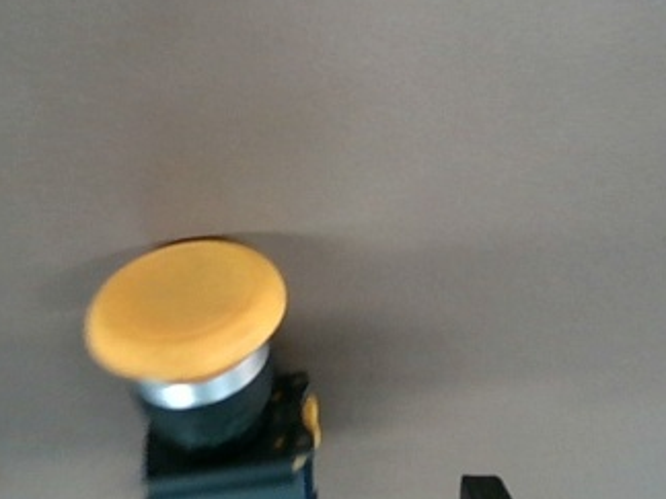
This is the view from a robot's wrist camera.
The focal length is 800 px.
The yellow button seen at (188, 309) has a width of 0.04 m.
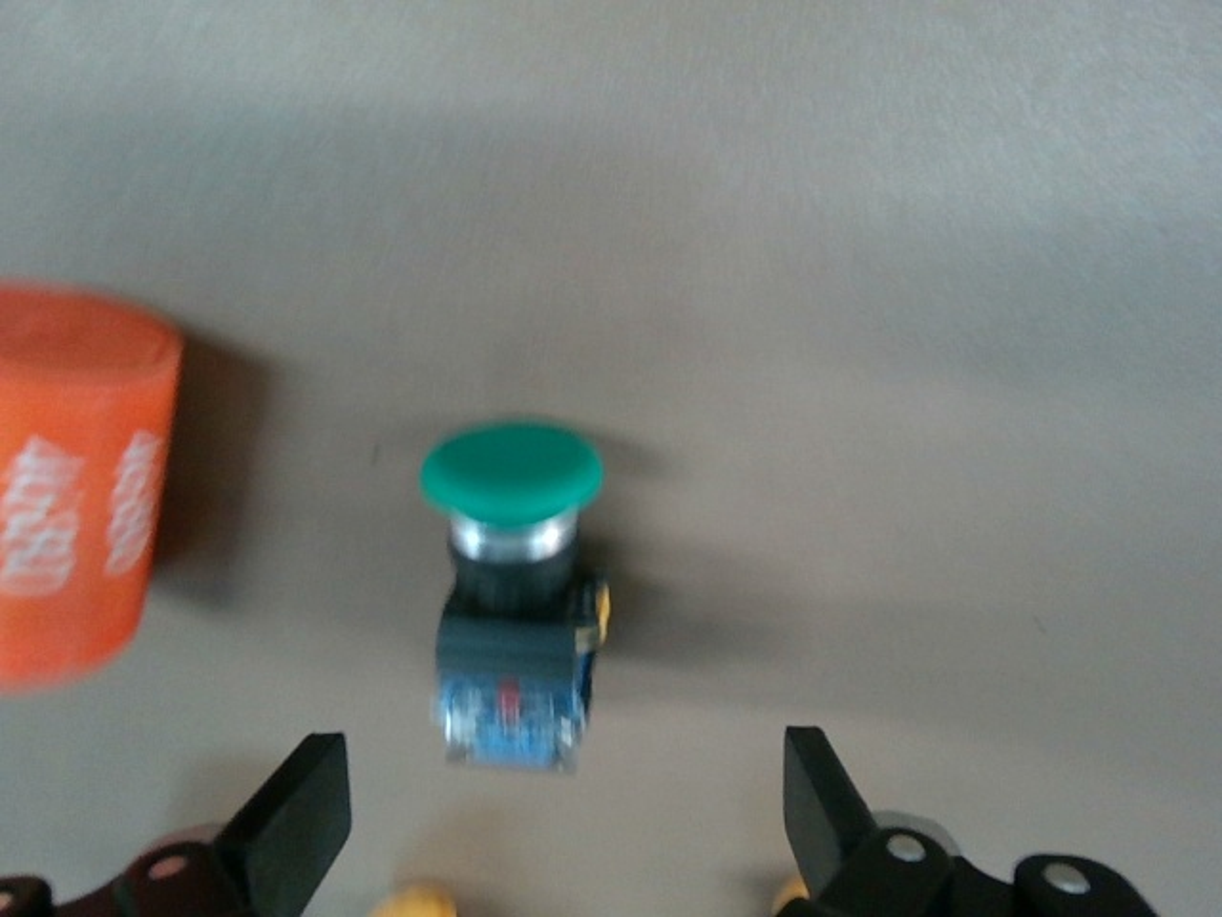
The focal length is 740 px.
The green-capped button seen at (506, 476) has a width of 0.04 m.
